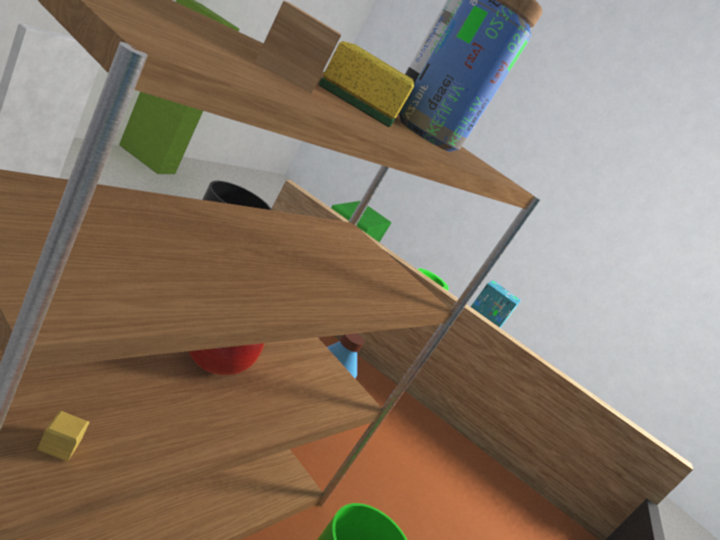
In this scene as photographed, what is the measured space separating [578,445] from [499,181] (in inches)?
25.32

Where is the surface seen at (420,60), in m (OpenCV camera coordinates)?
(0.055, -0.190, 0.518)

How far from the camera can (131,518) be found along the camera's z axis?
1.751 feet

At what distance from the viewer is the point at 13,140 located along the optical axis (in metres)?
1.926

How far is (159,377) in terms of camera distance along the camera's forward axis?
498mm

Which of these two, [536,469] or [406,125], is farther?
[536,469]

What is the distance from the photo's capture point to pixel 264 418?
0.525 metres

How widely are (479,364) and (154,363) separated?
0.628 metres

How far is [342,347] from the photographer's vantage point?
746mm

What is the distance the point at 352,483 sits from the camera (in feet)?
2.472

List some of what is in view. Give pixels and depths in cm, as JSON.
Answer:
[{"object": "block", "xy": [63, 436], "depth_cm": 37.5}, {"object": "sponge", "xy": [366, 83], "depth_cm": 39.3}]

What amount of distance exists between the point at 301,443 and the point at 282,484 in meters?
0.160

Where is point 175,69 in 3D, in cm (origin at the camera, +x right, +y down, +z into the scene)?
(-7.2, -7.8, 22.1)

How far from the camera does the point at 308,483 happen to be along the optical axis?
0.691 meters

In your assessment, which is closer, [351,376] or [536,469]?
[351,376]

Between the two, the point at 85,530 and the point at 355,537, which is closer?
the point at 85,530

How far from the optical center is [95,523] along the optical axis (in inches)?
20.16

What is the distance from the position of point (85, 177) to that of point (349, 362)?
557mm
